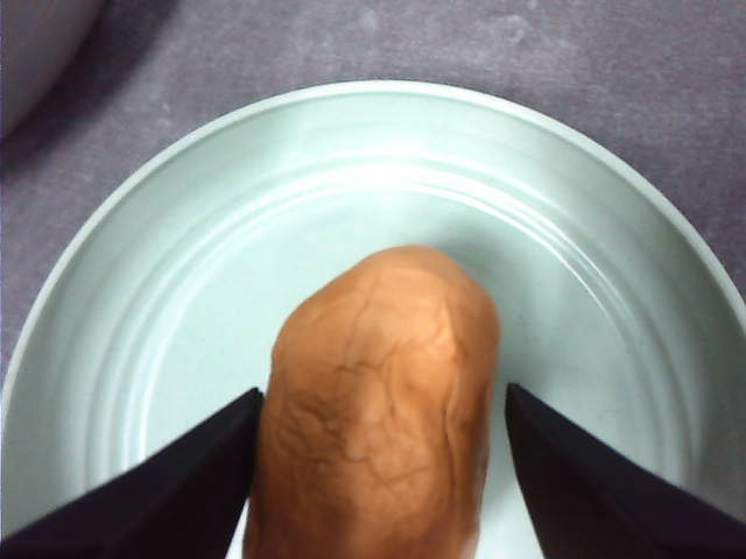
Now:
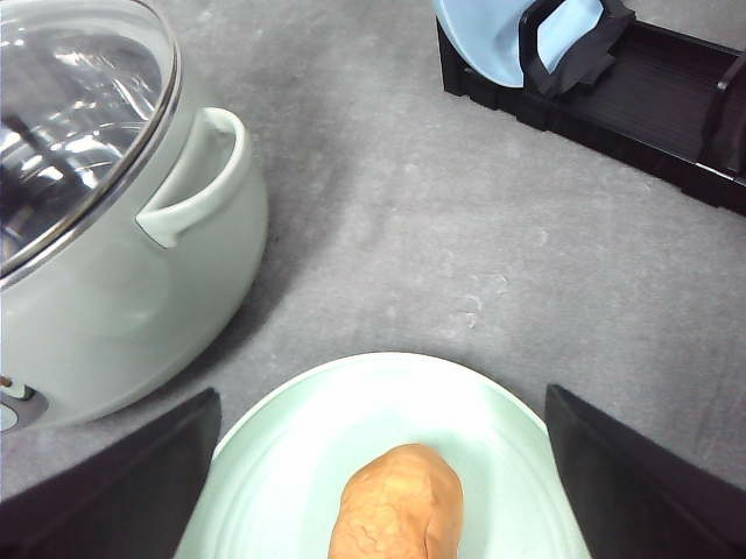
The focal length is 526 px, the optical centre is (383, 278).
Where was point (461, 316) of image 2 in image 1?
[497, 22]
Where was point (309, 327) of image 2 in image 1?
[225, 55]
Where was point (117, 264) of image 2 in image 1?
out of view
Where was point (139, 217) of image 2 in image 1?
out of view
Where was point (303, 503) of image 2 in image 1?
[228, 344]
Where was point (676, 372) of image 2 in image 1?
out of view
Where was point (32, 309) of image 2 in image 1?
out of view
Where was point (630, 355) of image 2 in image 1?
out of view
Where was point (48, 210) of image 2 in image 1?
out of view
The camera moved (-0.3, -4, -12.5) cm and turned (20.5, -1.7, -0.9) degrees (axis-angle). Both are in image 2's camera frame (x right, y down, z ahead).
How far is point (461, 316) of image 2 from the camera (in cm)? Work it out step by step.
In image 1: (497, 22)
Lens distortion: small
Without the rotation = (497, 22) rotated by (-20.5, 1.7, 0.9) degrees = (504, 229)
Parallax in y = 229 − 316 = -87 px
Pixels from centre = 229 − 278 = -49 px
Depth = (focal length × move down − pixels from centre × move ahead) ÷ parallax = (526 × (-4) − (-49) × (-12.5)) ÷ (-87) = (-2104 − 612.5) ÷ (-87) = -2716.5 ÷ (-87) = 31.2 cm
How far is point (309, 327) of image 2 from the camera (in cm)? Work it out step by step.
In image 1: (225, 55)
Lens distortion: small
Without the rotation = (225, 55) rotated by (-20.5, 1.7, 0.9) degrees = (256, 254)
Parallax in y = 254 − 327 = -73 px
Pixels from centre = 254 − 278 = -24 px
Depth = (focal length × move down − pixels from centre × move ahead) ÷ parallax = (526 × (-4) − (-24) × (-12.5)) ÷ (-73) = (-2104 − 300) ÷ (-73) = -2404 ÷ (-73) = 32.9 cm
